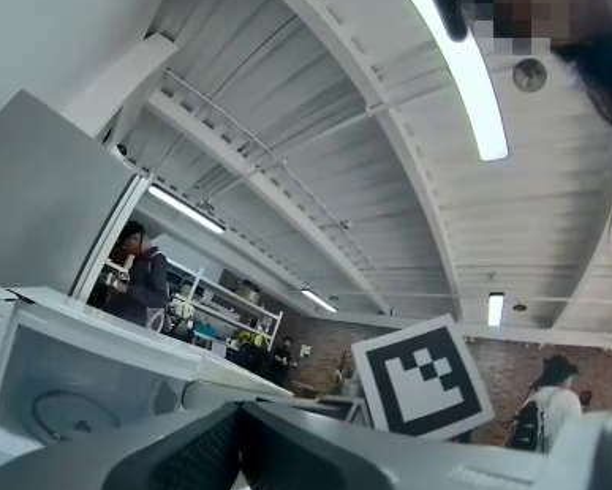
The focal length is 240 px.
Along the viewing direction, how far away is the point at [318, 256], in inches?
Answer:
About 152.4 in.
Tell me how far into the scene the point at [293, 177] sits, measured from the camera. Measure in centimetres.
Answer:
255.5 cm, roughly.
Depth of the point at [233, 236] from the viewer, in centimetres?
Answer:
Around 385.6 cm.
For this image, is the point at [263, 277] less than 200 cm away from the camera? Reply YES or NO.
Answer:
NO
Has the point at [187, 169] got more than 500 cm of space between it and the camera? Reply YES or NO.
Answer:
NO
